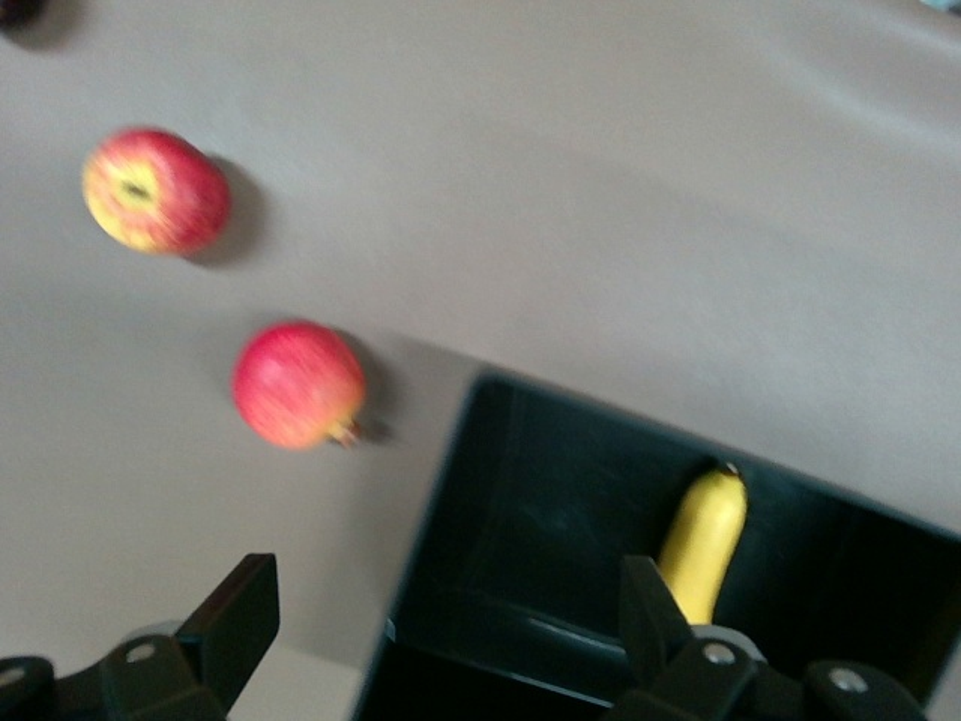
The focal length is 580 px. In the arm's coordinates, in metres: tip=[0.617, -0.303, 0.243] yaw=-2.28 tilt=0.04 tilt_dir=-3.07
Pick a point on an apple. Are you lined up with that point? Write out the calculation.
Apple: at (158, 196)
Where the gripper would land: (460, 414)
Offset right in the picture ≈ -0.164 m
Offset up in the picture ≈ 0.141 m
Picture right, in the arm's axes = (cos(yaw), sin(yaw)) = (cos(-2.28), sin(-2.28)) = (-0.651, -0.759)
Picture up, in the arm's axes = (-sin(yaw), cos(yaw)) = (0.759, -0.651)
Move = offset right × picture right + offset up × picture up = -0.164 × (-0.651, -0.759) + 0.141 × (0.759, -0.651) = (0.214, 0.033) m
Target = tip + move = (0.617, -0.303) + (0.214, 0.033) = (0.831, -0.270) m
Length of the move = √(0.214² + 0.033²) = 0.217 m
Lined up (within 0.02 m)? 0.217 ≥ 0.02, so no
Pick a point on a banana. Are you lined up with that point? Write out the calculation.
Banana: at (698, 547)
Where the gripper would land: (460, 414)
Offset right in the picture ≈ 0.157 m
Offset up in the picture ≈ -0.086 m
Picture right, in the arm's axes = (cos(yaw), sin(yaw)) = (cos(-2.28), sin(-2.28)) = (-0.651, -0.759)
Picture up, in the arm's axes = (-sin(yaw), cos(yaw)) = (0.759, -0.651)
Move = offset right × picture right + offset up × picture up = 0.157 × (-0.651, -0.759) + (-0.086) × (0.759, -0.651) = (-0.167, -0.063) m
Target = tip + move = (0.617, -0.303) + (-0.167, -0.063) = (0.450, -0.366) m
Length of the move = √((-0.167)² + (-0.063)²) = 0.178 m
Lined up (within 0.02 m)? 0.178 ≥ 0.02, so no
